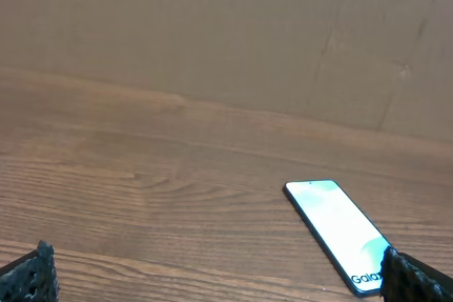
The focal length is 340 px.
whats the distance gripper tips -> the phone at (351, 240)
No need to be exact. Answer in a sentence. The phone at (351, 240) is located 12 inches from the end effector's fingertips.
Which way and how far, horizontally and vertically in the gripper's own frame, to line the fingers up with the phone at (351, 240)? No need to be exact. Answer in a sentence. To center the phone at (351, 240) on the tool axis, the gripper moves 5 inches to the right and 7 inches down.
